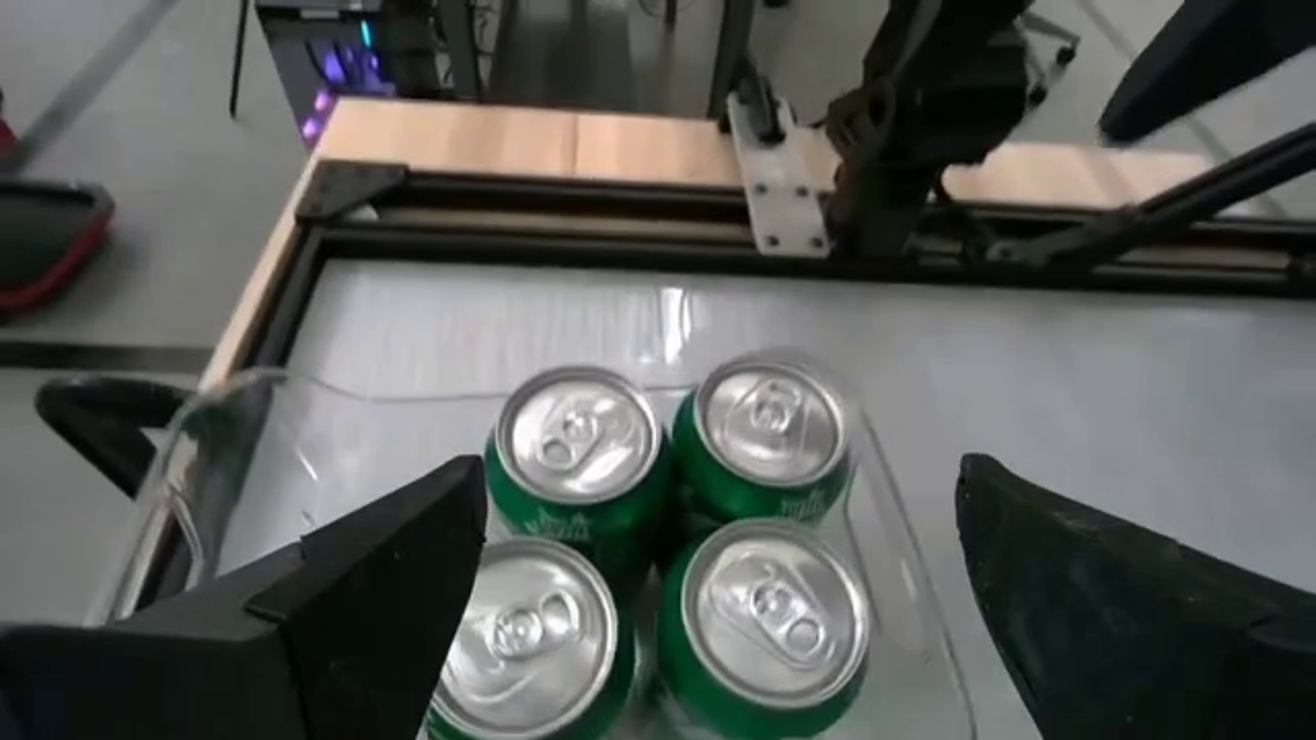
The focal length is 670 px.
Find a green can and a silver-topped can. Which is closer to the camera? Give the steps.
Green can: pixel (765, 617), depth ≈ 18.9 cm
Silver-topped can: pixel (578, 455), depth ≈ 21.3 cm
Comparison: 18.9 < 21.3
Answer: green can
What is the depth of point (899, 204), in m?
0.422
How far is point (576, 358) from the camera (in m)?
0.401
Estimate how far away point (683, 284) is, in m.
0.453
